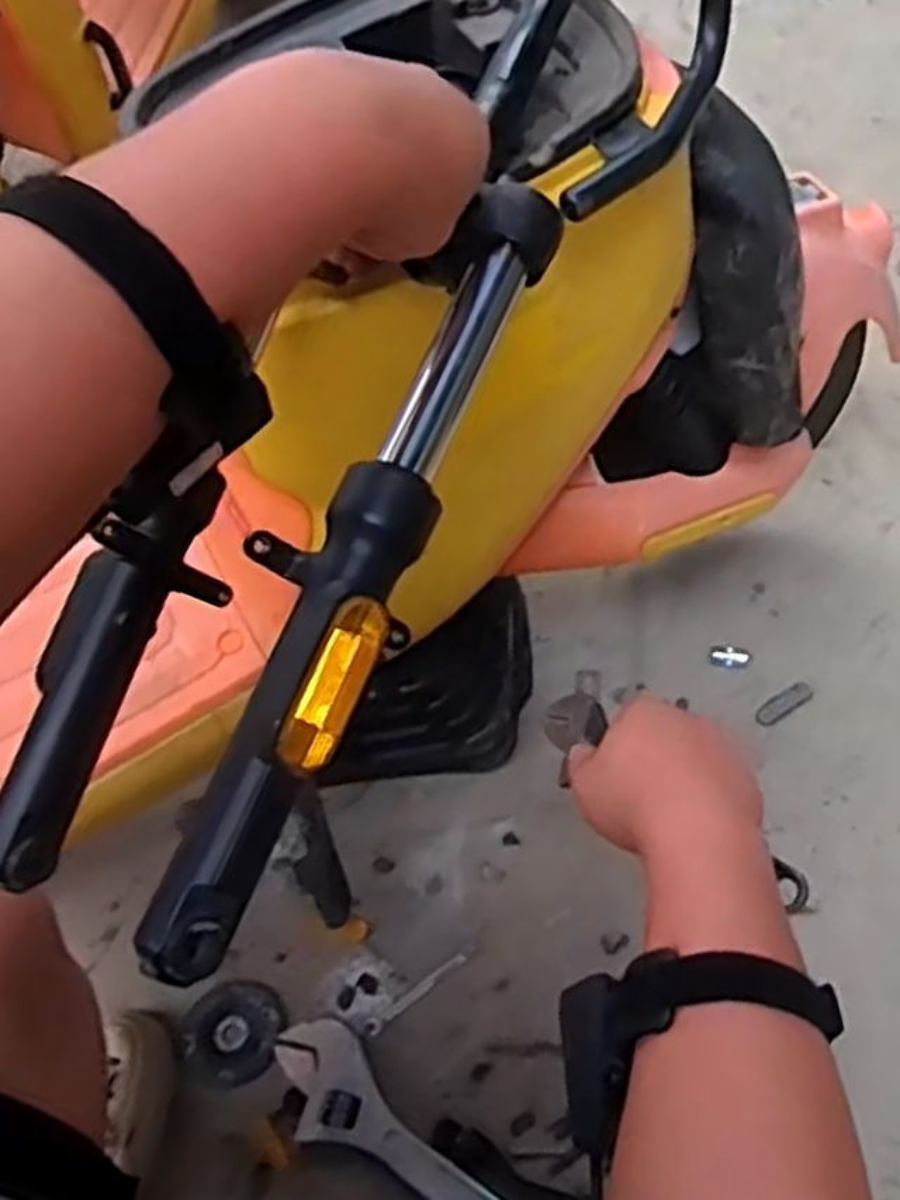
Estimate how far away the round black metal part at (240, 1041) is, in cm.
93.4
